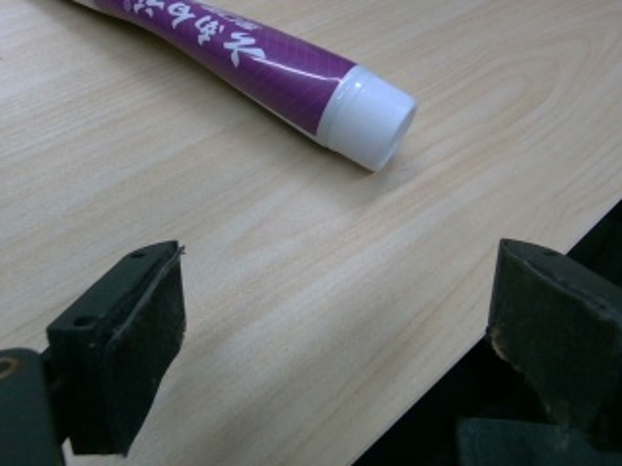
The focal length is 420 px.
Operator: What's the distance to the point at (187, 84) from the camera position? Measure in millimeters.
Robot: 162 mm.
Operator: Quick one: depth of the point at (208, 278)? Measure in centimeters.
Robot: 12.5 cm.
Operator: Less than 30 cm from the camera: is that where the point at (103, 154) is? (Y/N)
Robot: Y.
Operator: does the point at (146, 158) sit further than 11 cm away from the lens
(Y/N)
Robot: Y.
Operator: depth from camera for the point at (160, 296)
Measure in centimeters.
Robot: 8.0 cm.
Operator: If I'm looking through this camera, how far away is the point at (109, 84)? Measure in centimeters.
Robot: 15.7 cm.
